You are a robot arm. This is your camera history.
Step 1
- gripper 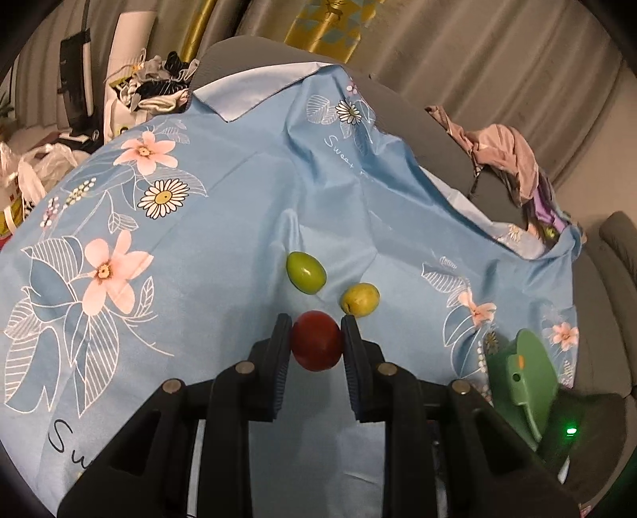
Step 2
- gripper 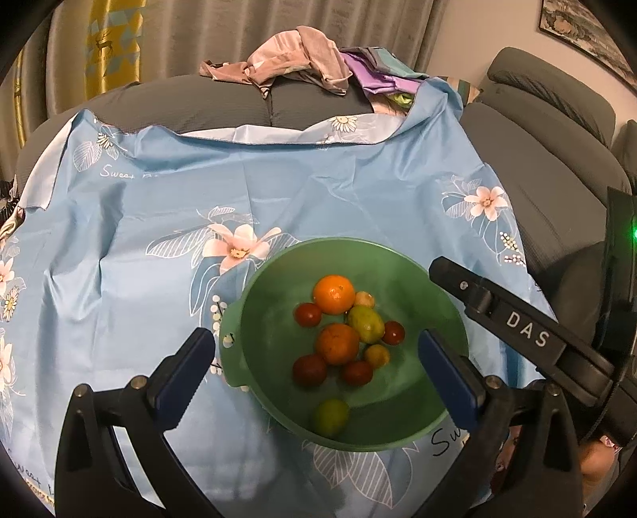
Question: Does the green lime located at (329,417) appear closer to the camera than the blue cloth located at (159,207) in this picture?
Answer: Yes.

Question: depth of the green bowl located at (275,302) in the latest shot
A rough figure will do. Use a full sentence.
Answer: The green bowl located at (275,302) in the latest shot sits 0.25 metres from the camera.

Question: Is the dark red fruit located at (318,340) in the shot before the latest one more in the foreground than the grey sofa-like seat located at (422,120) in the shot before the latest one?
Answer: Yes.

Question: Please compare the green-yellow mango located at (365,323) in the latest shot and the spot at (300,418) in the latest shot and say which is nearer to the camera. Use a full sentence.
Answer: Of the two, the green-yellow mango located at (365,323) in the latest shot and the spot at (300,418) in the latest shot, the one nearest the camera is the spot at (300,418) in the latest shot.

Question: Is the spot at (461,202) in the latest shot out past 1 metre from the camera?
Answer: No.

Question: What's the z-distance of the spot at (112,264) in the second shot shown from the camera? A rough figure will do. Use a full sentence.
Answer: Along the camera's viewing axis, the spot at (112,264) in the second shot shown is 0.23 metres out.

